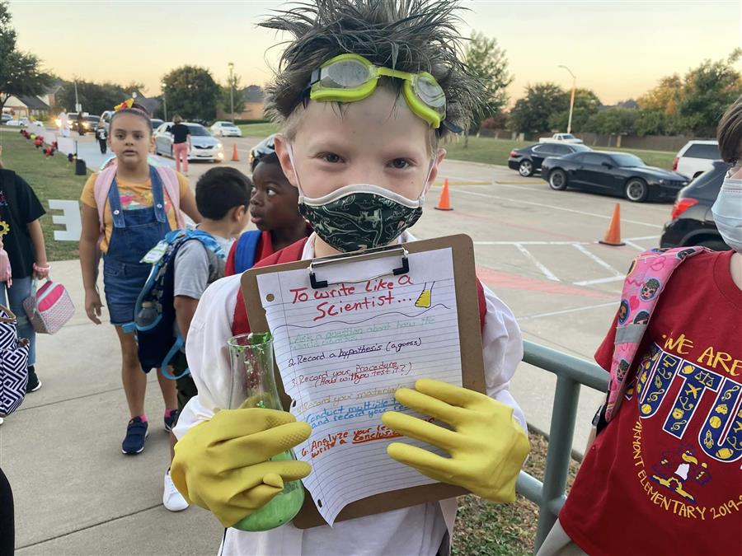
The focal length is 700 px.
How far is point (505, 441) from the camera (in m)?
0.621
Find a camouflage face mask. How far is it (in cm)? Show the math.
Position in the image: (359, 214)
Opposite edges: (302, 214), (420, 214)
Size in the image = 420 − 302 = 118 px
Real size ≈ 11.6 cm
Depth = focal length × real size ÷ size in the image = 700 × 11.6 ÷ 118 = 68.8 cm
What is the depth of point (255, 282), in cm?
62.5
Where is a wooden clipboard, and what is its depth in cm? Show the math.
Position in the image: (467, 360)
Opposite edges: (370, 513), (407, 244)
Size in the image = √((407 − 370)² + (513 − 244)²) = 272 px
Real size ≈ 25.6 cm
Depth = focal length × real size ÷ size in the image = 700 × 25.6 ÷ 272 = 65.9 cm
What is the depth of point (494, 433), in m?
0.621
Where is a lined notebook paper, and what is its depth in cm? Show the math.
Position in the image: (361, 364)
Opposite edges: (329, 522), (383, 258)
Size in the image = √((383 − 329)² + (522 − 258)²) = 269 px
Real size ≈ 24.8 cm
Depth = focal length × real size ÷ size in the image = 700 × 24.8 ÷ 269 = 64.5 cm
